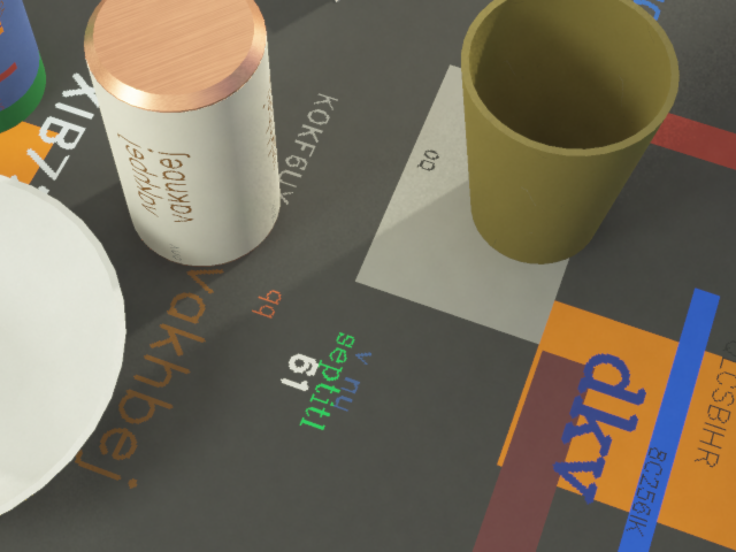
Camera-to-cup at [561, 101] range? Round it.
approximately 22 inches
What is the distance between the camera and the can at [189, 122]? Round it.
approximately 18 inches
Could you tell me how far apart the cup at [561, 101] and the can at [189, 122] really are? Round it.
approximately 7 inches
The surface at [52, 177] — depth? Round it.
approximately 23 inches
